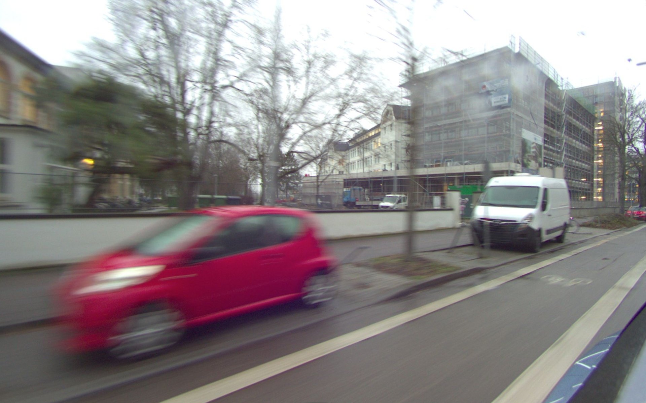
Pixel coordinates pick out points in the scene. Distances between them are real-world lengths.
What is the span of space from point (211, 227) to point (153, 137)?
8.71 metres

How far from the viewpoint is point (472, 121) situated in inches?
1799

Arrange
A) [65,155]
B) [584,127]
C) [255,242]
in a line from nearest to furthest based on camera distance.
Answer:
[255,242]
[65,155]
[584,127]

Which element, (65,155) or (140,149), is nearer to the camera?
(140,149)

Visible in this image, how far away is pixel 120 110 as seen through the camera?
435 inches

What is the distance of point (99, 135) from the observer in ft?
34.3

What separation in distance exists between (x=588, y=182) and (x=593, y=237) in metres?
77.0

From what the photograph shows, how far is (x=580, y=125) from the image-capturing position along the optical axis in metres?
65.3

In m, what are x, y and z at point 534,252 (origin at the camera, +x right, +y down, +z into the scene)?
(6.61, 1.61, 10.25)

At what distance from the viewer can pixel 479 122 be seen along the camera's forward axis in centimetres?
4563

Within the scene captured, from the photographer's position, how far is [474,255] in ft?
31.2

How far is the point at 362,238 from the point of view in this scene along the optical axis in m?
11.8

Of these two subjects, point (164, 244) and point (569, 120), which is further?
point (569, 120)

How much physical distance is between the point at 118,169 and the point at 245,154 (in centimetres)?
899

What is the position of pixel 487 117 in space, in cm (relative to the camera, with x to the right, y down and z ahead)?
(2229, -1018, 4412)

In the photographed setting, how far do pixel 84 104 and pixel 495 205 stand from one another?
13.4 m

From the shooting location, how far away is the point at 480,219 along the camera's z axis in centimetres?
1102

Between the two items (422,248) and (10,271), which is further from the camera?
(422,248)

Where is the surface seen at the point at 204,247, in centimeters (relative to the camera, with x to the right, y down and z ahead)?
(-169, 71, 491)

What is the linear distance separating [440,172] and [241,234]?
50541 millimetres

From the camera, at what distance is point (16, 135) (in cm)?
1305

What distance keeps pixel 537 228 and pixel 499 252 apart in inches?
54.0

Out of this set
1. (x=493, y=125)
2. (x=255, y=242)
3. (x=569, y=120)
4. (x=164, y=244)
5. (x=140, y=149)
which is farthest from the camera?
(x=569, y=120)
